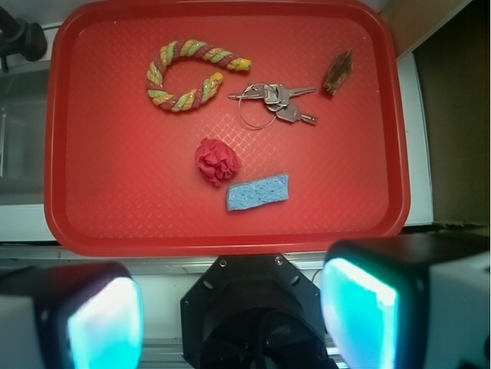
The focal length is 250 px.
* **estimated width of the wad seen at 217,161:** 4.7 centimeters.
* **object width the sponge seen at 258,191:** 2.7 centimeters.
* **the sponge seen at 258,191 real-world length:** 6.8 centimeters.
